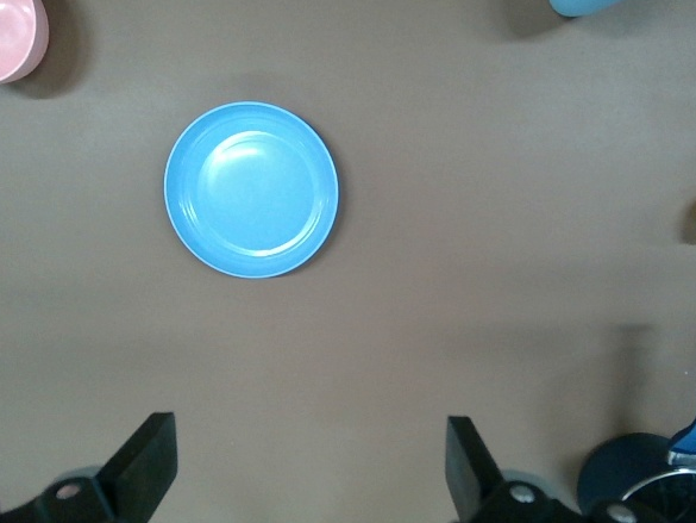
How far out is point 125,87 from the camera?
0.529 metres

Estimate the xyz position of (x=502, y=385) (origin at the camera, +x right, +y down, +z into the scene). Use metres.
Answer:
(0.197, 0.157, 0.585)

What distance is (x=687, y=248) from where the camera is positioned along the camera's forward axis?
0.547 m

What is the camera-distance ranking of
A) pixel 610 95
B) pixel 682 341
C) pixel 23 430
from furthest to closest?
1. pixel 23 430
2. pixel 682 341
3. pixel 610 95

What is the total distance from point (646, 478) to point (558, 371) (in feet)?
0.466

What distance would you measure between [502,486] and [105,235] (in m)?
0.570

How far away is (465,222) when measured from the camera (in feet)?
1.797

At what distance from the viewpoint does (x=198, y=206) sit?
545 mm

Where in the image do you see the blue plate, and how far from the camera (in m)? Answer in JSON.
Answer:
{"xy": [252, 190], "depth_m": 0.543}

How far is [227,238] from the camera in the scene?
0.553 m

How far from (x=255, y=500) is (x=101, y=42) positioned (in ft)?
1.994

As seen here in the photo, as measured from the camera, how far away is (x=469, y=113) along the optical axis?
524mm

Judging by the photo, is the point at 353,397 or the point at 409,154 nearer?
the point at 409,154

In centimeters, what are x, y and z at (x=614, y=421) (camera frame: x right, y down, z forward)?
(34.4, 20.6, 59.1)

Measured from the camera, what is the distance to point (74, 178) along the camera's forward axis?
0.550 meters

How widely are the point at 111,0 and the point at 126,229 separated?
0.259 meters

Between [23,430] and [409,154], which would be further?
[23,430]

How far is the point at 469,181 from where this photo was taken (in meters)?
0.539
